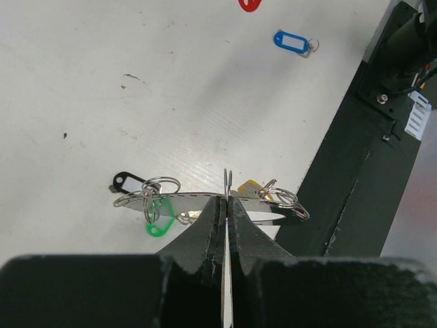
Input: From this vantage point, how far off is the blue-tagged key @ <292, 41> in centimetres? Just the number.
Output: 39.0
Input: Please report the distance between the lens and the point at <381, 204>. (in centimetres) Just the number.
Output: 36.7
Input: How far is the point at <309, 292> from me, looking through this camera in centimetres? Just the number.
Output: 3.1
